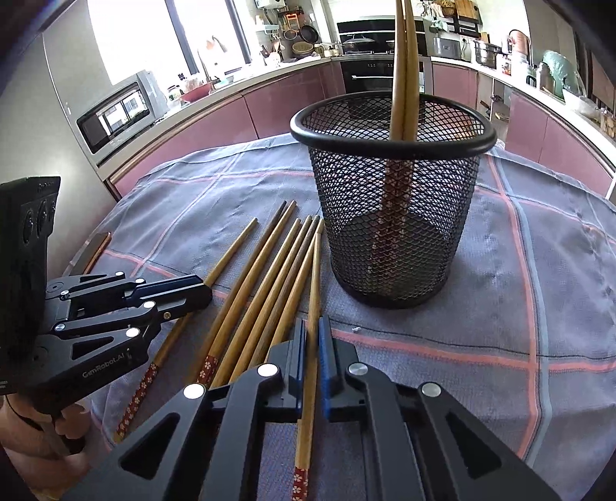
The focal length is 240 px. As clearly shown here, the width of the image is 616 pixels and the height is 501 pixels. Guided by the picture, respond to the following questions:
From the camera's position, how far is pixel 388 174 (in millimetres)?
69

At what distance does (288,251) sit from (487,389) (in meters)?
0.16

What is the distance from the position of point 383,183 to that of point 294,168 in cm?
19.2

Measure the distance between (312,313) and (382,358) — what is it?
0.154ft

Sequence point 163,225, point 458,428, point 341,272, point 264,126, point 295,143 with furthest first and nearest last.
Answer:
1. point 264,126
2. point 295,143
3. point 163,225
4. point 341,272
5. point 458,428

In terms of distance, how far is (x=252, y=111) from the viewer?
93.7 centimetres

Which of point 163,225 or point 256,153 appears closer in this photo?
point 163,225

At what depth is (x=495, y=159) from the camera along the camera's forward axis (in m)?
0.18

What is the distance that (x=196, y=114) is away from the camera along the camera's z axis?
2.188 ft

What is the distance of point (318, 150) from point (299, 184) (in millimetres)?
148

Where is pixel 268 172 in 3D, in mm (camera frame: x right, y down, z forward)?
(-47, -107, 251)

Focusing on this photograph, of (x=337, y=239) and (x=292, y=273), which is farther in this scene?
(x=292, y=273)

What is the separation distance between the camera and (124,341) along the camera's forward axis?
8.3cm

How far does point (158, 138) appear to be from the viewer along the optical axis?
0.56 m

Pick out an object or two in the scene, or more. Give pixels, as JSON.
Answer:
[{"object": "black mesh cup", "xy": [393, 200]}, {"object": "microwave", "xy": [115, 115]}]

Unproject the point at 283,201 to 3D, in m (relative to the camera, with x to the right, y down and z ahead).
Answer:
(-0.024, -0.060, 0.211)

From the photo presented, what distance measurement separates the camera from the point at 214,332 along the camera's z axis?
5.49 inches

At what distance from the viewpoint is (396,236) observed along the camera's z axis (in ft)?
0.30
